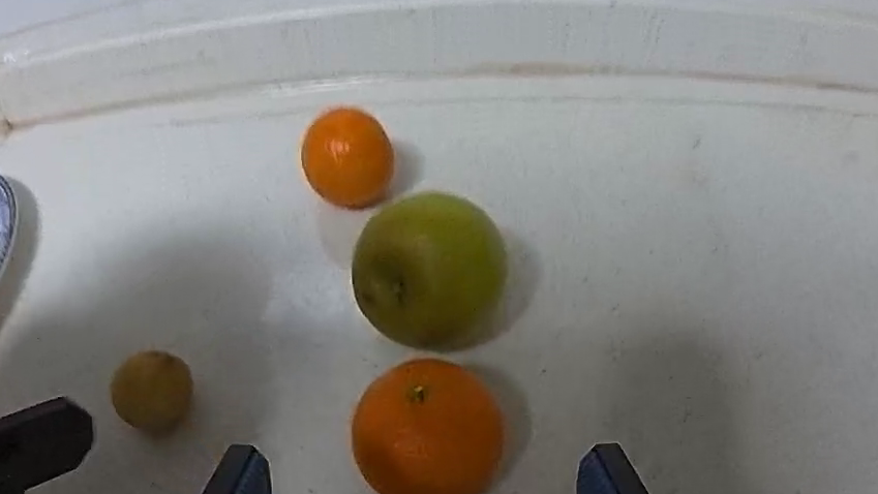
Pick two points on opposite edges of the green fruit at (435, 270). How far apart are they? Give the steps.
True size ≈ 4.7 cm
Edge pixels: (352, 270), (506, 270)
Size in the image = 506 - 352 = 154 px
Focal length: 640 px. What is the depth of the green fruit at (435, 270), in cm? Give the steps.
Distance = focal length · true size / size in the image = 640 · 4.7 / 154 = 19.5 cm
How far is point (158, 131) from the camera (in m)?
0.331
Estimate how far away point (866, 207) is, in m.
0.245
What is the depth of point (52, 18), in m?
0.320
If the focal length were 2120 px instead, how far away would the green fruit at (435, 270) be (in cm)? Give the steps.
Distance = focal length · true size / size in the image = 2120 · 4.7 / 154 = 64.7 cm
